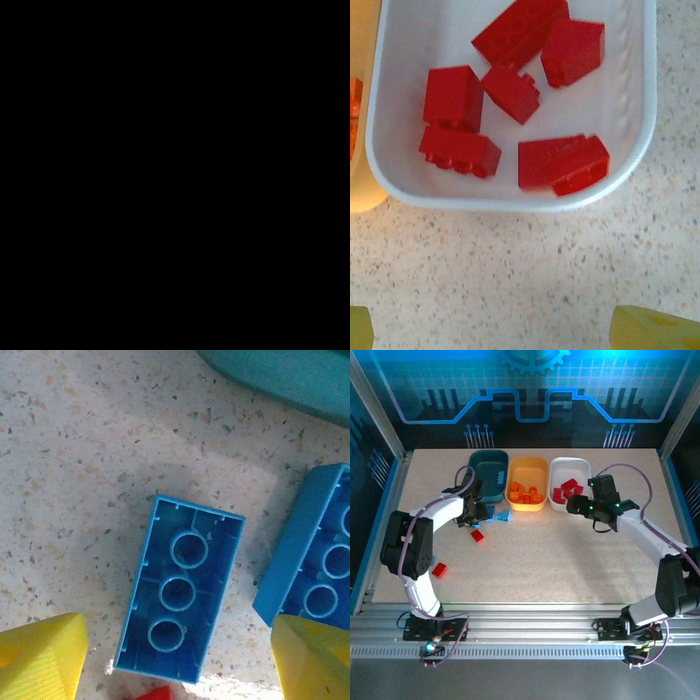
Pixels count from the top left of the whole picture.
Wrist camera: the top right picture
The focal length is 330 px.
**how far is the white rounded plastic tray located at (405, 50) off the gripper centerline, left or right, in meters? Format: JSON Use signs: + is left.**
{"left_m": 0.059}

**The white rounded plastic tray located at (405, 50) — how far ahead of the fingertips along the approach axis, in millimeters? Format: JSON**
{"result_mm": 186}

